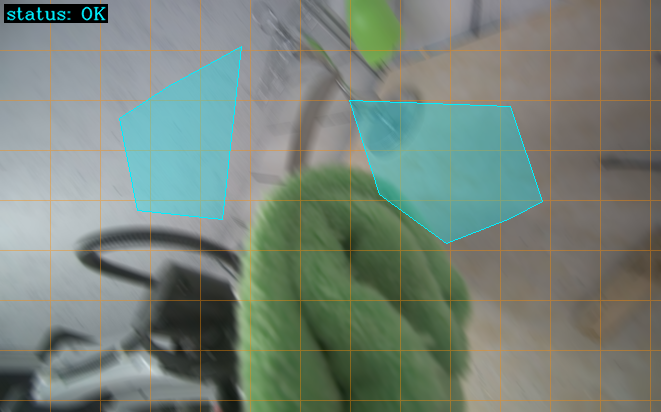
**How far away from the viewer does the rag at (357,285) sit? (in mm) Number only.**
57

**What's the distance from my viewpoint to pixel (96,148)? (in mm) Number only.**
485

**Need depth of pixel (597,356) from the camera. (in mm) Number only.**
209

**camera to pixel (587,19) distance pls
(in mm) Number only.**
297

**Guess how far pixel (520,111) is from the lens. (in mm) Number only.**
327

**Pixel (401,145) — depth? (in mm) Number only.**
501

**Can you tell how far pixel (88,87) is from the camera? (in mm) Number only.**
455

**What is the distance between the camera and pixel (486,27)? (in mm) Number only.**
428

